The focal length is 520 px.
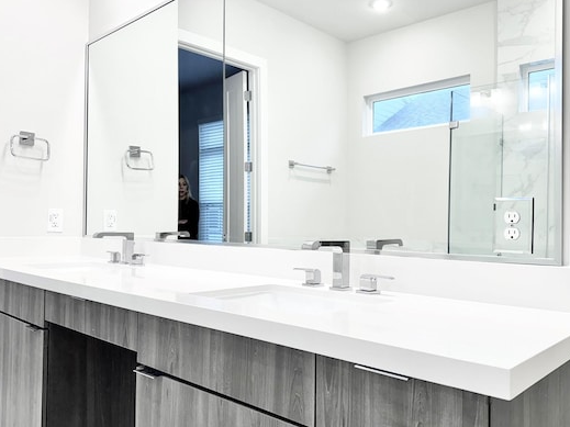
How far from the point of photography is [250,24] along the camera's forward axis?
6.49 feet

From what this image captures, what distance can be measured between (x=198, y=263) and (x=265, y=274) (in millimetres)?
398

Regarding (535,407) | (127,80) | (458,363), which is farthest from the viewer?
(127,80)

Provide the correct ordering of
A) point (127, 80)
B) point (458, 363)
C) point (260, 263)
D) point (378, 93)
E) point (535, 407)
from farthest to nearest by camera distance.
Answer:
point (127, 80) > point (260, 263) > point (378, 93) > point (535, 407) > point (458, 363)

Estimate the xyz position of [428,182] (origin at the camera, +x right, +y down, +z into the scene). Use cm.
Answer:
(40, -8, 143)

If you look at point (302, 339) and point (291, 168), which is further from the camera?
point (291, 168)

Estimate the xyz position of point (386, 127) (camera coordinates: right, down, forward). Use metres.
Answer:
(0.30, -0.25, 1.54)

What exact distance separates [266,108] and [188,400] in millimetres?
1082

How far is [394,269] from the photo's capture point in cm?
147

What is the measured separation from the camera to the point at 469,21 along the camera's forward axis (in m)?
1.35

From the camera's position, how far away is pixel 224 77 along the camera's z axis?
2.06 meters

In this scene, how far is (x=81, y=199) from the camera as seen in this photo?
284cm

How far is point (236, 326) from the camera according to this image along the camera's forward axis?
1.06m

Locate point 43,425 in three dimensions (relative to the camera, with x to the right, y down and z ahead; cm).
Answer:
(-81, 71, 178)

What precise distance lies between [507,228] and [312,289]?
56 centimetres

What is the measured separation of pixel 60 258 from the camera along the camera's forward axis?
2637 millimetres

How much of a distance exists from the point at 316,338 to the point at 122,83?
212 centimetres

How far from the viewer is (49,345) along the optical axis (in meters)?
1.80

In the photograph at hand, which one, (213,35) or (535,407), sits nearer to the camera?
(535,407)

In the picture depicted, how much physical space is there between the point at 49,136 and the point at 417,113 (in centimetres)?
201

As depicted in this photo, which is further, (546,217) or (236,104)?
(236,104)

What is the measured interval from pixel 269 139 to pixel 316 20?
0.44 m

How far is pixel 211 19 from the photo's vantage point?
212 cm
